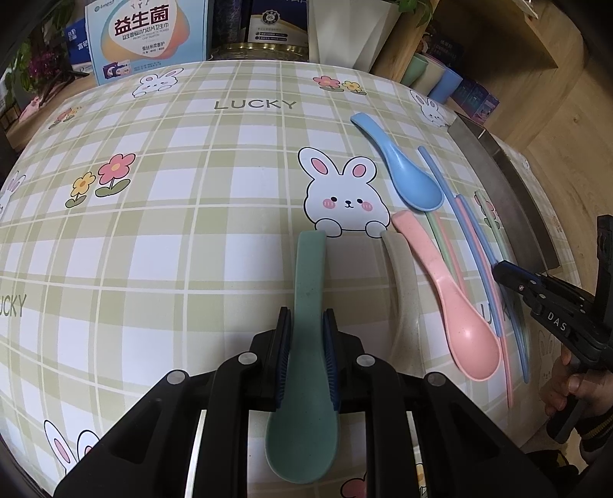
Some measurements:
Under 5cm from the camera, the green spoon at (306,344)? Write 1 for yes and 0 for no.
0
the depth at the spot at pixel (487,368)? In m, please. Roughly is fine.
0.12m
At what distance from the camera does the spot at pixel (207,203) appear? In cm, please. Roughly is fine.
15cm
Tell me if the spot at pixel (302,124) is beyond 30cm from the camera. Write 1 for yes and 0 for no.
0
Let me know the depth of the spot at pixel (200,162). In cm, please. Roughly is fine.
17cm
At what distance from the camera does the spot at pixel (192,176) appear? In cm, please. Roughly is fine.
16cm
